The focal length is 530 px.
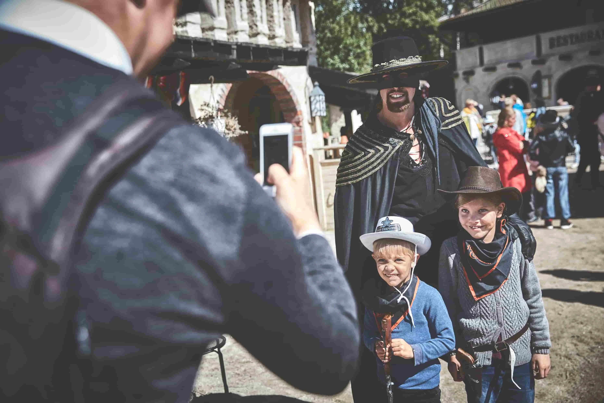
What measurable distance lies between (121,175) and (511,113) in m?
7.79

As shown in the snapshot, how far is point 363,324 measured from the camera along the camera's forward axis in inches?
115

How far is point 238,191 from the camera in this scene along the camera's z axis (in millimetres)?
754

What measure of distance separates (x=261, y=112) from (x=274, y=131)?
1438 cm

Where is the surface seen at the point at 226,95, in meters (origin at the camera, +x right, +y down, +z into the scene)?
(-1.57, -2.18, 11.01)

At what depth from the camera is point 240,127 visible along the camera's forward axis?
1337 centimetres

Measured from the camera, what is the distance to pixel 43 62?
0.71 metres

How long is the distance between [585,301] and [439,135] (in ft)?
10.6

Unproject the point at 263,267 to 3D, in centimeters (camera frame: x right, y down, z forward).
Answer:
(-6, 9, 76)

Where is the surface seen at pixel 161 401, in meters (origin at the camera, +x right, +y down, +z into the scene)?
(-0.20, 0.29, 0.77)

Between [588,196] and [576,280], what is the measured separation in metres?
5.20

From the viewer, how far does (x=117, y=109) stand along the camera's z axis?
2.31 ft

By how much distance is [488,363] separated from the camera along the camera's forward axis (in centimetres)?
273

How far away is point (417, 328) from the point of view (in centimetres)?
269

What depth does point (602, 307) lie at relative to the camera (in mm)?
5180

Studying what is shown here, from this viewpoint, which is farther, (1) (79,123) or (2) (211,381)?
(2) (211,381)

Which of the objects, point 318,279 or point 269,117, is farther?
point 269,117

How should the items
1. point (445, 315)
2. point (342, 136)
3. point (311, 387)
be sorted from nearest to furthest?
point (311, 387)
point (445, 315)
point (342, 136)

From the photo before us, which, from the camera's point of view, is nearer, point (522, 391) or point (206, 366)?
point (522, 391)

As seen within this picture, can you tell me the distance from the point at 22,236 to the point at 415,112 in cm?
300

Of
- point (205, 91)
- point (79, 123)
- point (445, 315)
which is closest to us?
point (79, 123)

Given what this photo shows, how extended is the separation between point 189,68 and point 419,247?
3629mm

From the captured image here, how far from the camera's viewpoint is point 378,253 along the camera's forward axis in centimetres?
280
